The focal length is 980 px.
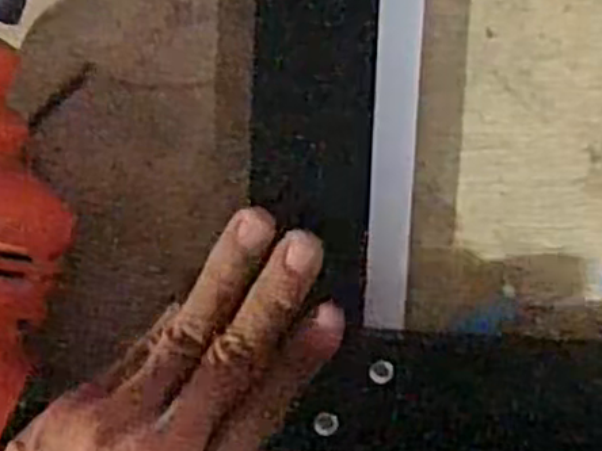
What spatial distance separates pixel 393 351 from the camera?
0.376m

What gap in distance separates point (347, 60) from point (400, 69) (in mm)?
20

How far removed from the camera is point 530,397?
0.387m

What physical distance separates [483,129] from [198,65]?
11.1 cm

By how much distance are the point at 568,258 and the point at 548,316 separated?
2.4cm

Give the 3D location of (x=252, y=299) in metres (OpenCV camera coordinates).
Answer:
(-0.017, 0.026, 0.349)

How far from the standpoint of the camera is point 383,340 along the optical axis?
14.73 inches

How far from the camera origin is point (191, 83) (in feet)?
1.232

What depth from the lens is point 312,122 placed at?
35.5 cm

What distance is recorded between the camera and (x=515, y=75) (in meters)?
0.371

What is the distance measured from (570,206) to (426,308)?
66 millimetres

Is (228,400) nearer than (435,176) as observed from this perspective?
Yes

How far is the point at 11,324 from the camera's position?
0.338 meters

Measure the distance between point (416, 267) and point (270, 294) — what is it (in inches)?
2.45

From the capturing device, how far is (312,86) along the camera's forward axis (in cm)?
35.5

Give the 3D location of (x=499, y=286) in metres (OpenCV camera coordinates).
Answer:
(0.075, 0.023, 0.381)

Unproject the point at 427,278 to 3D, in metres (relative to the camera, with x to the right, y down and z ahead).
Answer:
(0.048, 0.020, 0.378)

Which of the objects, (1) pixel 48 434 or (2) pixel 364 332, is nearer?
(1) pixel 48 434

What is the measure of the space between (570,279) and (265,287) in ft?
0.388

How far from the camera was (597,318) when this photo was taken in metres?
0.381

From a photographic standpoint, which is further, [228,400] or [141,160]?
[141,160]
